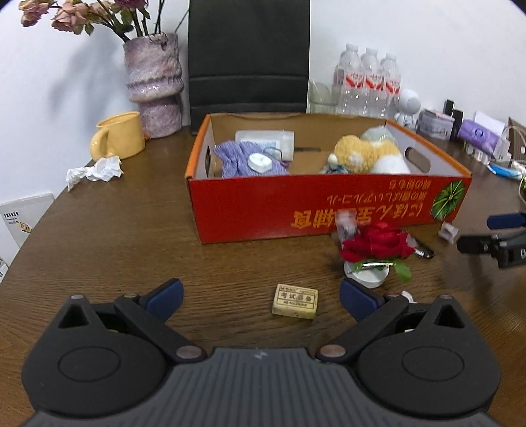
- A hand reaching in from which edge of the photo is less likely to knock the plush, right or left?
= left
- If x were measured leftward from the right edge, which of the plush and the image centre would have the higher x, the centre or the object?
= the centre
